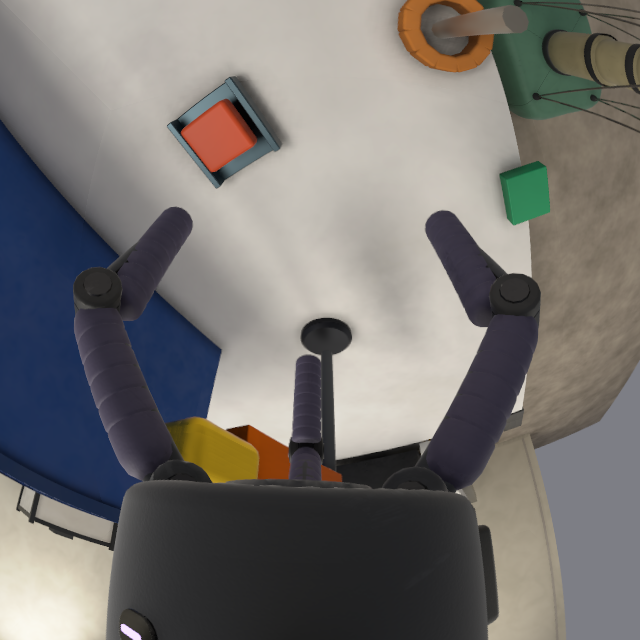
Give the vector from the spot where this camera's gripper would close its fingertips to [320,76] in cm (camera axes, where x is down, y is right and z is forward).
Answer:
(-29.0, 0.6, 17.9)

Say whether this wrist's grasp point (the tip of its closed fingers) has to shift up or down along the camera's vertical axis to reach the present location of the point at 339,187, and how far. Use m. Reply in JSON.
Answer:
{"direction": "up", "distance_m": 0.177}

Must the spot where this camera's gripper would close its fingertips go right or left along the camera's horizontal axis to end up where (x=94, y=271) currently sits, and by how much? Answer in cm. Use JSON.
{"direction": "left", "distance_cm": 5.4}

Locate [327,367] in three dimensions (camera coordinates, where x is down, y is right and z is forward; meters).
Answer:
(0.092, 0.014, 0.593)

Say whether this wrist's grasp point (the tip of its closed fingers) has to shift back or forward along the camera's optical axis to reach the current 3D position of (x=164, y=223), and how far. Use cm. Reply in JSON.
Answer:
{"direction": "back", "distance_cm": 3.7}

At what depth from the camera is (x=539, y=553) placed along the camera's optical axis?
232.4cm

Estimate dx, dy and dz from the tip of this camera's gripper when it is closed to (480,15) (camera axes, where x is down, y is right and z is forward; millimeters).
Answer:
(-250, 146, 21)

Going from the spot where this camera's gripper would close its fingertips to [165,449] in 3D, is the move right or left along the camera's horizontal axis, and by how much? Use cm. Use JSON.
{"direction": "left", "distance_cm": 2.7}

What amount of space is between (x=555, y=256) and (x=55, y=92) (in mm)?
2085

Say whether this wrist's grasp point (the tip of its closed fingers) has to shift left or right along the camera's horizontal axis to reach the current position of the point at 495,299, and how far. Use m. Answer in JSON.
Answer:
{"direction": "right", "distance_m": 0.048}

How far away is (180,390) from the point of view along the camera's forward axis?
546 mm

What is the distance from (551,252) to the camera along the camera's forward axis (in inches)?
53.96

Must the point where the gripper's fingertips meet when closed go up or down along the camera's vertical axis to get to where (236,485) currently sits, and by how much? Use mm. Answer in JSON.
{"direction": "down", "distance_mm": 40}

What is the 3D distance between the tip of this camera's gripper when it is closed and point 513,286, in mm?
82

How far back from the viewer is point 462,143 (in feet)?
1.20

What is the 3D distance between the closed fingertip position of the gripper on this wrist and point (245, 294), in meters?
0.47

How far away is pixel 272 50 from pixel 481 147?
0.32 m

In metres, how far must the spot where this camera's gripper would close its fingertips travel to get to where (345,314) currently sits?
0.49

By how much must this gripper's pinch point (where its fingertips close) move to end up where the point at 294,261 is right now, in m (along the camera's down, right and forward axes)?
(-0.083, -0.039, 0.397)

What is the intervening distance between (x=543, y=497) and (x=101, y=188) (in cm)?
468.8
